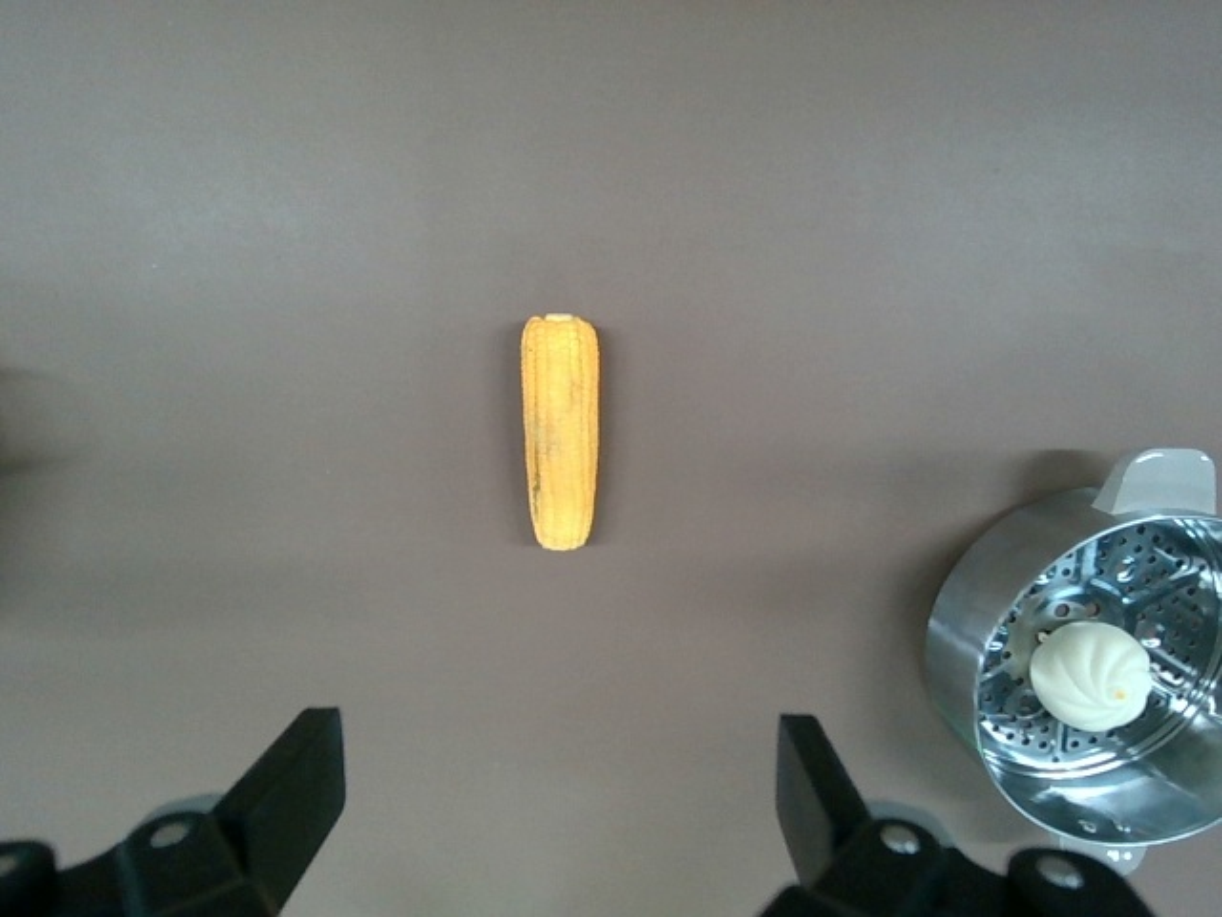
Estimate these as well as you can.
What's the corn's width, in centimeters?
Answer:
4.5
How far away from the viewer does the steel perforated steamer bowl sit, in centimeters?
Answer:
53.2
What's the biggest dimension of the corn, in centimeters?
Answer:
15.4
